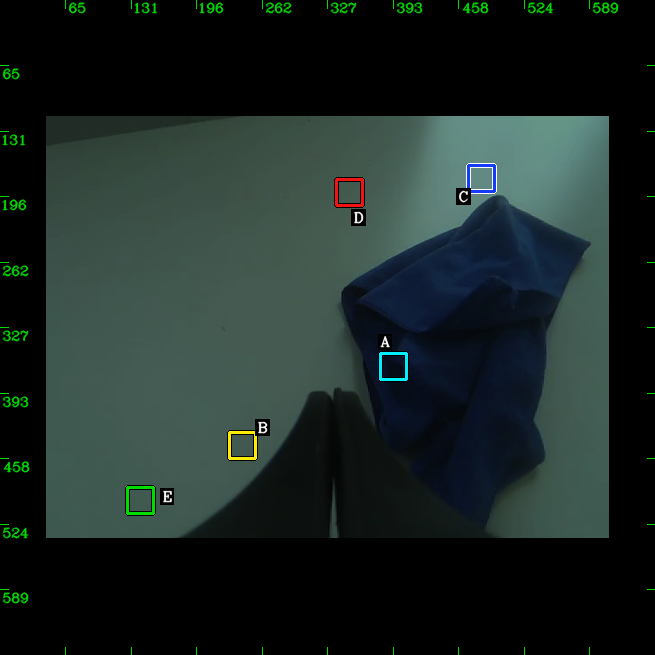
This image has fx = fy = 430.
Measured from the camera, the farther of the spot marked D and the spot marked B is the spot marked D.
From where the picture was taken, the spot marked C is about 563 mm away.
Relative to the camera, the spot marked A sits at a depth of 322 mm.
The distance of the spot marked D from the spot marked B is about 334 mm.
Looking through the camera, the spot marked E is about 257 mm away.
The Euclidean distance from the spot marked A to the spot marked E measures 186 mm.
